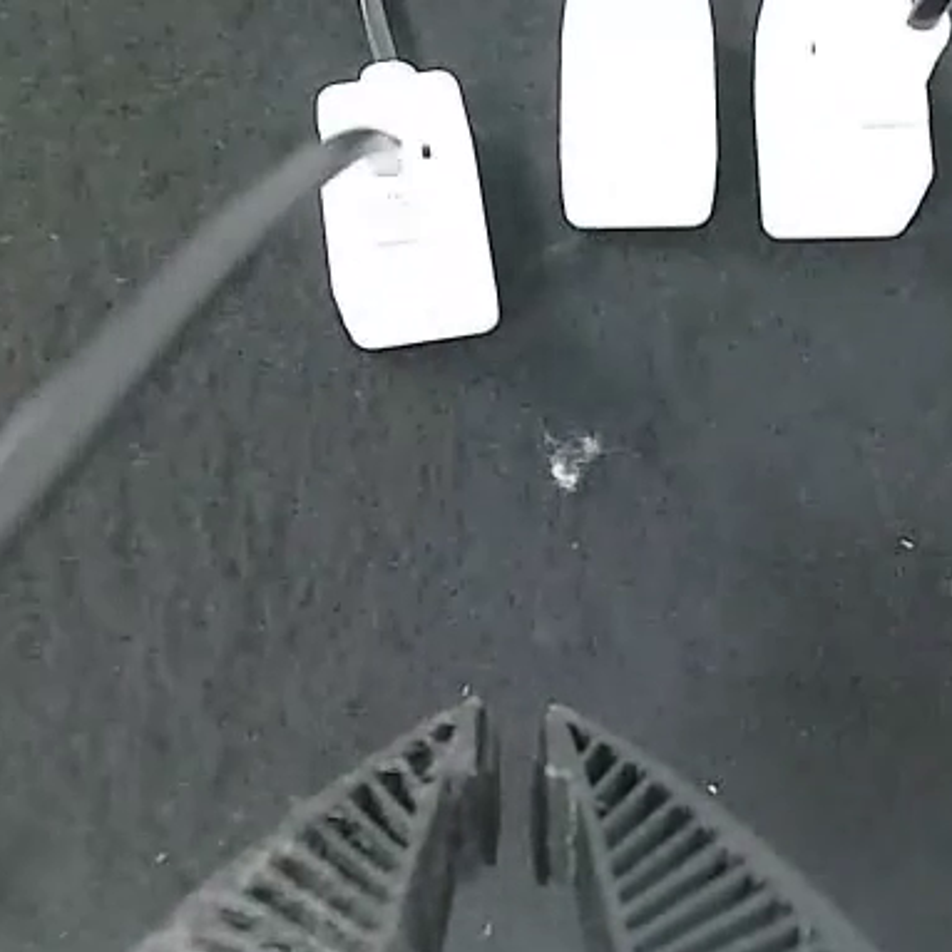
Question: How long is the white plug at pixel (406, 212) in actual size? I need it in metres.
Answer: 0.051

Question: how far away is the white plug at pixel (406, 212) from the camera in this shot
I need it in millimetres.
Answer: 204

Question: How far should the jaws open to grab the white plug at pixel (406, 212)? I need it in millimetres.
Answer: 28

